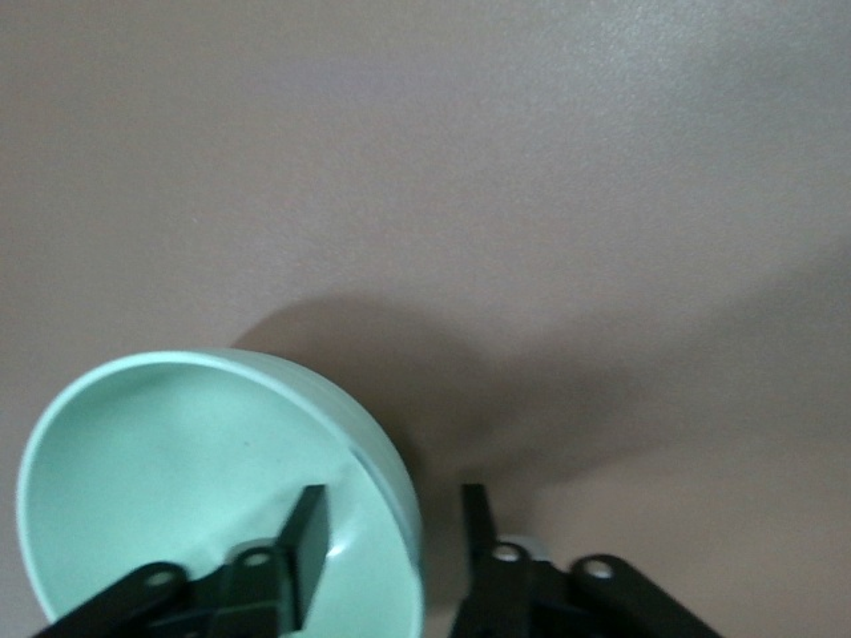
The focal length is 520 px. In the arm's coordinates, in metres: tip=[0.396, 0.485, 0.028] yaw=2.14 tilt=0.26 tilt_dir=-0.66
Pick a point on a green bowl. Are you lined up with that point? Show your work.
Green bowl: at (176, 457)
Where the gripper would land: (419, 463)
Error right in the picture ≈ -0.085 m
Error up in the picture ≈ 0.006 m
Picture right, in the arm's axes = (cos(yaw), sin(yaw)) = (cos(2.14), sin(2.14)) = (-0.539, 0.842)
Picture up, in the arm's axes = (-sin(yaw), cos(yaw)) = (-0.842, -0.539)
Move = error right × picture right + error up × picture up = -0.085 × (-0.539, 0.842) + 0.006 × (-0.842, -0.539) = (0.041, -0.075) m
Goal = tip + move = (0.396, 0.485) + (0.041, -0.075) = (0.437, 0.410) m
Distance to move = √(0.041² + (-0.075)²) = 0.085 m
Lined up (within 0.02 m)? 0.085 ≥ 0.02, so no
